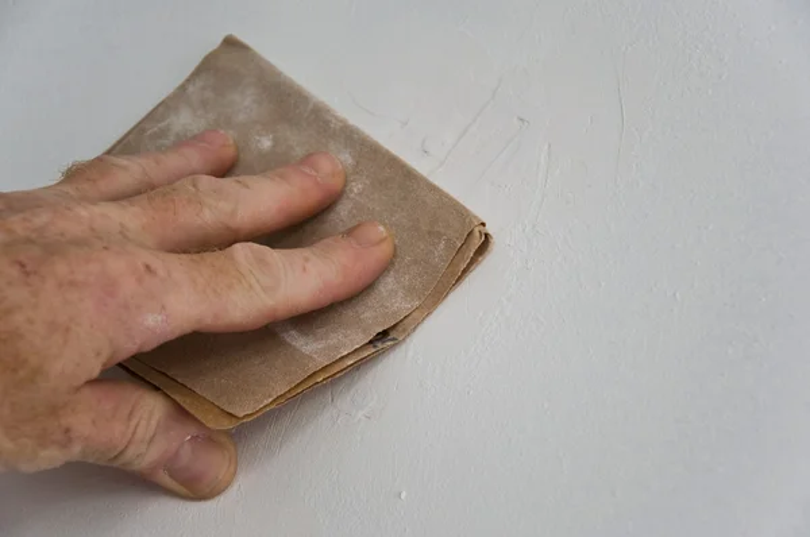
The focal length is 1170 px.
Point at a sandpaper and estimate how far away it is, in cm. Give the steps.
Location: (367, 196)
Edges: (284, 74), (316, 382)
Size in pixels = √((316 - 284)² + (382 - 74)²) = 310 px
Physical size ≈ 10.3 cm
Distance = focal length · physical size / size in pixels = 1170 · 10.3 / 310 = 38.9 cm
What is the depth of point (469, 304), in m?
0.390
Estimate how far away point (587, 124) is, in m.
0.399
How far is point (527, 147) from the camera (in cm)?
40.4
